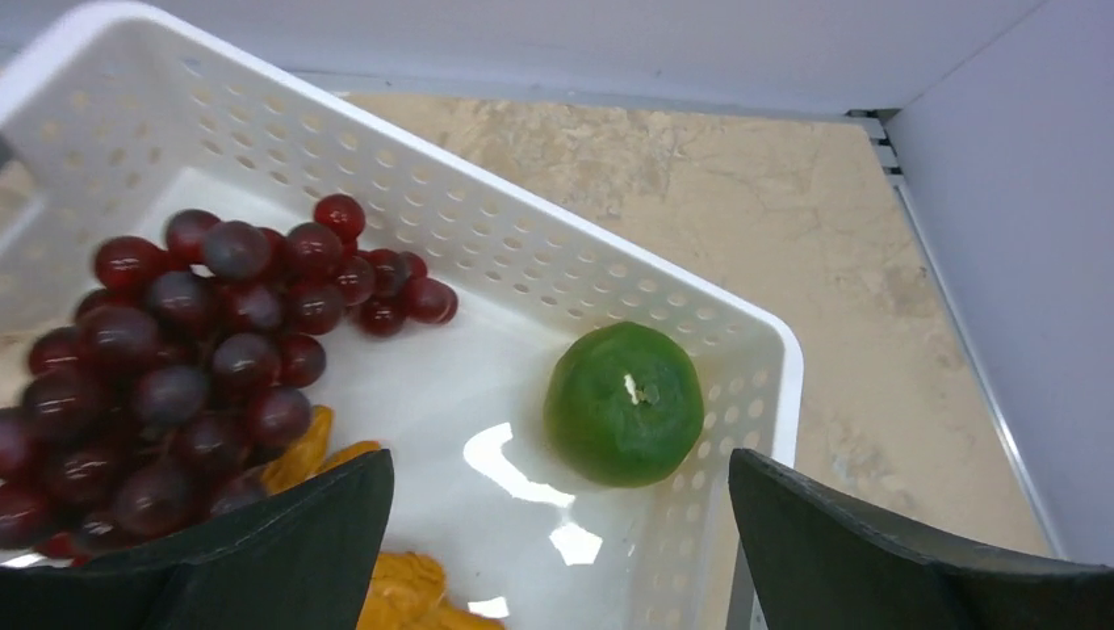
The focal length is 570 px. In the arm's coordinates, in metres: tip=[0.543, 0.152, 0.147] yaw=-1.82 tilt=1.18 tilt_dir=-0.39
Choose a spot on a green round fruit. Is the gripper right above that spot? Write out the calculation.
Green round fruit: at (624, 404)
Spot straight below the gripper: (465, 512)
Offset right in the picture: about 0.053 m
Offset up in the picture: about 0.039 m
Picture right, in the arm's axes = (cos(yaw), sin(yaw)) = (cos(-1.82), sin(-1.82)) = (-0.247, -0.969)
Picture up, in the arm's axes = (-sin(yaw), cos(yaw)) = (0.969, -0.247)
Move = offset right * picture right + offset up * picture up = 0.053 * (-0.247, -0.969) + 0.039 * (0.969, -0.247) = (0.025, -0.061) m
New position = tip + move = (0.543, 0.152) + (0.025, -0.061) = (0.568, 0.091) m
Distance to move = sqrt(0.025^2 + (-0.061)^2) = 0.066 m
Lined up (within 0.02 m)? 0.066 >= 0.02, so no
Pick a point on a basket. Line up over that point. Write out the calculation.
Basket: at (526, 231)
Spot straight below the gripper: (465, 512)
Offset right in the picture: about 0.004 m
Offset up in the picture: about 0.105 m
Picture right, in the arm's axes = (cos(yaw), sin(yaw)) = (cos(-1.82), sin(-1.82)) = (-0.247, -0.969)
Picture up, in the arm's axes = (-sin(yaw), cos(yaw)) = (0.969, -0.247)
Move = offset right * picture right + offset up * picture up = 0.004 * (-0.247, -0.969) + 0.105 * (0.969, -0.247) = (0.101, -0.030) m
New position = tip + move = (0.543, 0.152) + (0.101, -0.030) = (0.644, 0.122) m
Distance to move = sqrt(0.101^2 + (-0.030)^2) = 0.105 m
Lined up already (within 0.02 m)? 0.105 >= 0.02, so no
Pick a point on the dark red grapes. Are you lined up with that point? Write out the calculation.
Dark red grapes: at (197, 355)
Spot straight below the gripper: (465, 512)
Offset right in the picture: about -0.102 m
Offset up in the picture: about 0.038 m
Picture right, in the arm's axes = (cos(yaw), sin(yaw)) = (cos(-1.82), sin(-1.82)) = (-0.247, -0.969)
Picture up, in the arm's axes = (-sin(yaw), cos(yaw)) = (0.969, -0.247)
Move = offset right * picture right + offset up * picture up = -0.102 * (-0.247, -0.969) + 0.038 * (0.969, -0.247) = (0.062, 0.089) m
New position = tip + move = (0.543, 0.152) + (0.062, 0.089) = (0.605, 0.241) m
Distance to move = sqrt(0.062^2 + 0.089^2) = 0.108 m
Lined up (within 0.02 m)? 0.108 >= 0.02, so no
